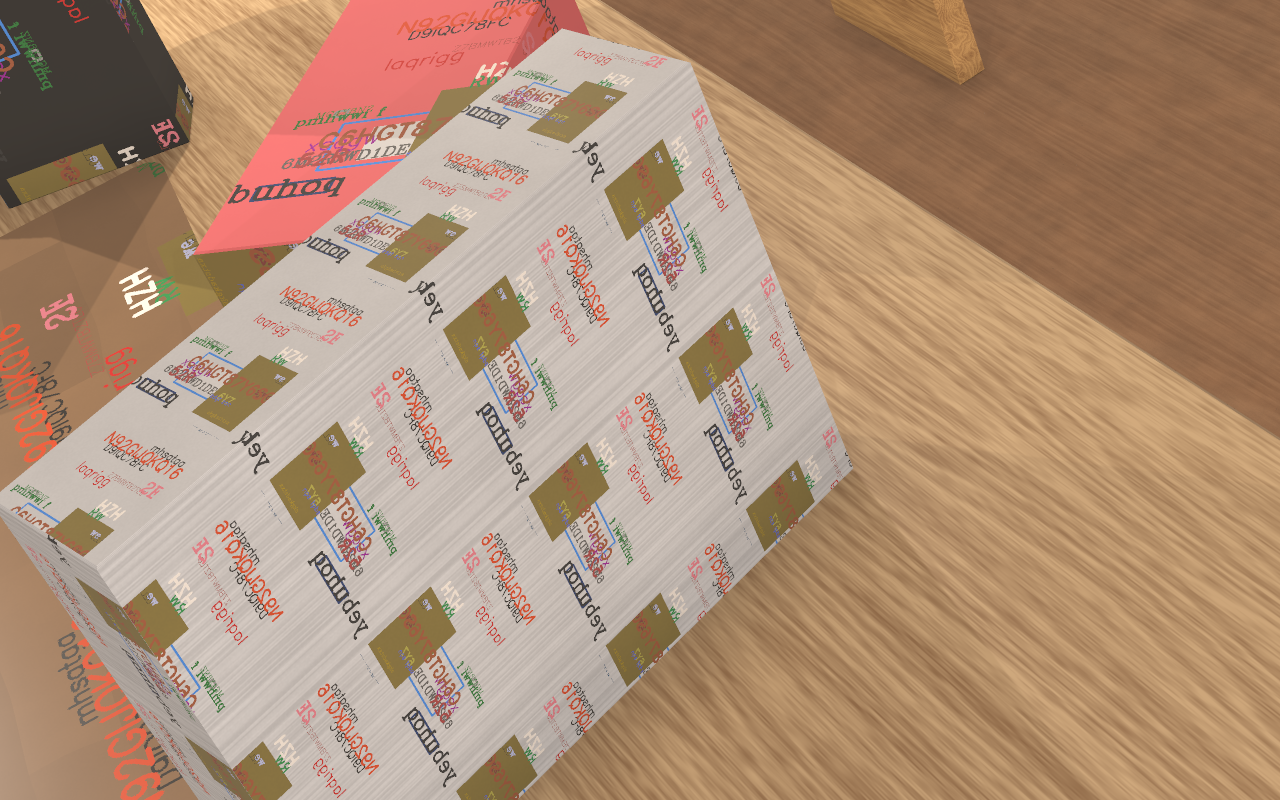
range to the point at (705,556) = 0.779 m
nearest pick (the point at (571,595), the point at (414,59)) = the point at (571,595)
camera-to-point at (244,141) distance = 1.128 m
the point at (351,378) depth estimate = 0.667 m
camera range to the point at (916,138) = 2.510 m
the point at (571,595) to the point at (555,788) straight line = 0.060 m
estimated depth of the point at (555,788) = 0.753 m
